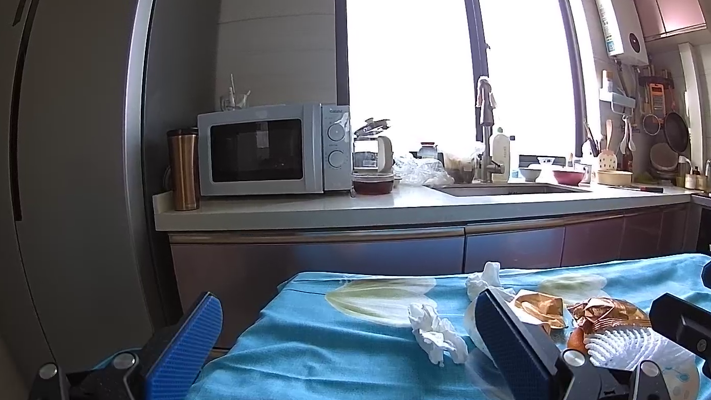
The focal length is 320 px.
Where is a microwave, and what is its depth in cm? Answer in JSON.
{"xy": [271, 149], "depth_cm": 83.9}
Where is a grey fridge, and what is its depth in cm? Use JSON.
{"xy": [97, 55], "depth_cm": 49.9}
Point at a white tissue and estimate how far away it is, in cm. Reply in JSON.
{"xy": [435, 334], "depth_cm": 28.3}
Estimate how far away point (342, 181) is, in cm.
88.6
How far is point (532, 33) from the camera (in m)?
1.33
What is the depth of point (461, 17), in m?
1.28
